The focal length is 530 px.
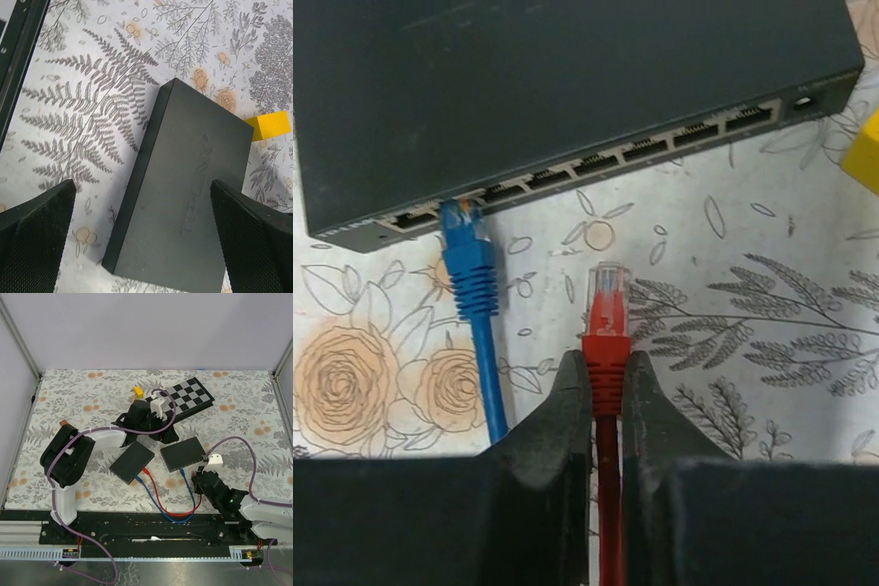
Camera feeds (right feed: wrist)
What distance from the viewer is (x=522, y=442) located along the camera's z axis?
0.083m

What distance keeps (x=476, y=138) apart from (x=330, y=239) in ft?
0.181

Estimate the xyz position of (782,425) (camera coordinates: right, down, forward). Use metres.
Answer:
(0.053, 0.036, 0.141)

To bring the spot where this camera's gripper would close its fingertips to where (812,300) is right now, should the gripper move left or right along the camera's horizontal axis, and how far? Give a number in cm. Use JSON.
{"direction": "right", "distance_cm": 5.6}

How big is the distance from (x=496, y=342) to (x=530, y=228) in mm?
37

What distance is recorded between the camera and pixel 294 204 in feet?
0.630

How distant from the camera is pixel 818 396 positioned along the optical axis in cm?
13.9

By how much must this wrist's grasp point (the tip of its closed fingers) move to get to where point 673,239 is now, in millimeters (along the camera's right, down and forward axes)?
(19, -36, 6)

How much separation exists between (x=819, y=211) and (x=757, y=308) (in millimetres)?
32

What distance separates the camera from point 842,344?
0.139 m

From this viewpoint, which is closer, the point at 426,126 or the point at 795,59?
the point at 795,59

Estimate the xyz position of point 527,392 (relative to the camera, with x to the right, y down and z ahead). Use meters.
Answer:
(-0.017, 0.030, 0.160)

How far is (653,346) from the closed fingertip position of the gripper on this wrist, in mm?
14

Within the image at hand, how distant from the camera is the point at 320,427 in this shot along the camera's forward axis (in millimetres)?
177

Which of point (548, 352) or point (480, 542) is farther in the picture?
point (548, 352)

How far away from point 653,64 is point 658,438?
9.8cm

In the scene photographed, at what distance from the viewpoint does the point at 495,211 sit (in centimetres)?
17.0

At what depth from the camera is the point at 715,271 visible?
151mm

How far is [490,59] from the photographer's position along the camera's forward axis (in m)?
0.149

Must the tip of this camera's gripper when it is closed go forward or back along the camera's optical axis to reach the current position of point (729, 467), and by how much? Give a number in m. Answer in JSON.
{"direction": "back", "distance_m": 0.116}

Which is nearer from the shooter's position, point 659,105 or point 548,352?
point 659,105

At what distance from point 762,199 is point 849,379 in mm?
55

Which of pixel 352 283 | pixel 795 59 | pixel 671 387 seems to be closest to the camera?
pixel 795 59

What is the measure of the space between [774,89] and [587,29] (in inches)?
2.06

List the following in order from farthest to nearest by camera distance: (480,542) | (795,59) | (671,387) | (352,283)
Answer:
(352,283) > (671,387) > (795,59) > (480,542)

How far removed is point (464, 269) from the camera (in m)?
0.154

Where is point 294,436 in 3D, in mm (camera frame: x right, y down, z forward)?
(-97, 48, 179)
